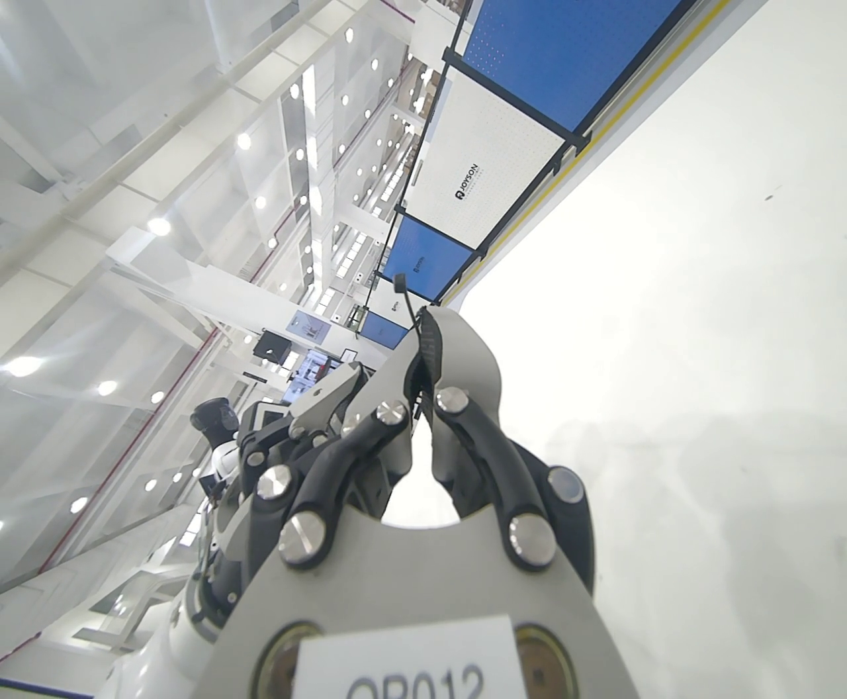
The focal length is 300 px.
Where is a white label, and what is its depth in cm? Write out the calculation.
Position in the image: (454, 658)
Opposite edges: (298, 657), (517, 657)
Size in pixels = 517 - 298 = 219 px
Physical size ~ 3.4 cm
Depth = focal length * physical size / size in pixels = 300 * 3.4 / 219 = 4.7 cm
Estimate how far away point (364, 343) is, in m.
4.75
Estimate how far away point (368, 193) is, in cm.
624.2
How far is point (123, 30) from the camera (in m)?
3.04
